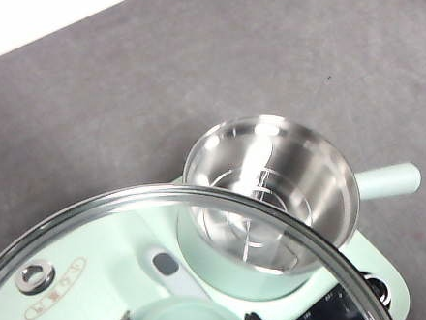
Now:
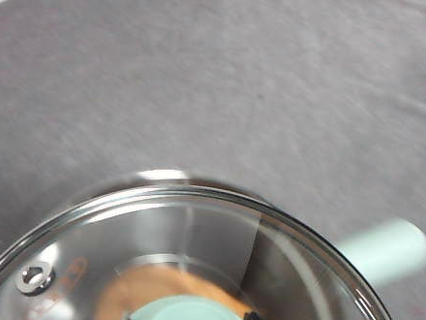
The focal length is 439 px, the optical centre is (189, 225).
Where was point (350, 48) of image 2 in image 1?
[406, 45]
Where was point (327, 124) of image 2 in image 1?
[377, 102]
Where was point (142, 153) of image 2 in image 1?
[239, 110]
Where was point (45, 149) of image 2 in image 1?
[174, 101]
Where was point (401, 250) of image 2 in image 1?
[400, 177]
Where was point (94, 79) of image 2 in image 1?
[209, 54]
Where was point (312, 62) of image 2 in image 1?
[373, 53]
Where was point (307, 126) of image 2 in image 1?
[361, 102]
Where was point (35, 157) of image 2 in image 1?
[168, 106]
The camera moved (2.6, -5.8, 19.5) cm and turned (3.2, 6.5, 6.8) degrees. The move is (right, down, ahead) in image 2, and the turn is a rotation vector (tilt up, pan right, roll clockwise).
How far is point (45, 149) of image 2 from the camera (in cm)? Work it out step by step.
Match in image 1: (174, 101)
Lens distortion: small
With the camera's turn undone = (174, 101) rotated by (-3.2, -6.5, -6.8) degrees = (111, 131)
Disparity in x = 111 - 45 = 66 px
Pixels from centre = 111 - 189 = -78 px
Depth = (focal length · move right - pixels from centre · move ahead) / disparity = (439 · 2.6 - (-78) · 19.5) / 66 = (1141.4 - (-1521)) / 66 = 2662.4 / 66 = 40.3 cm
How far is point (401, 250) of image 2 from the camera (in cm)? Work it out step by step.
Match in image 1: (400, 177)
Lens distortion: small
With the camera's turn undone = (400, 177) rotated by (-3.2, -6.5, -6.8) degrees = (335, 183)
Disparity in y = 183 - 250 = -67 px
Pixels from centre = 183 - 225 = -42 px
Depth = (focal length · move down - pixels from centre · move ahead) / disparity = (439 · (-5.8) - (-42) · 19.5) / (-67) = (-2546.2 - (-819)) / (-67) = -1727.2 / (-67) = 25.8 cm
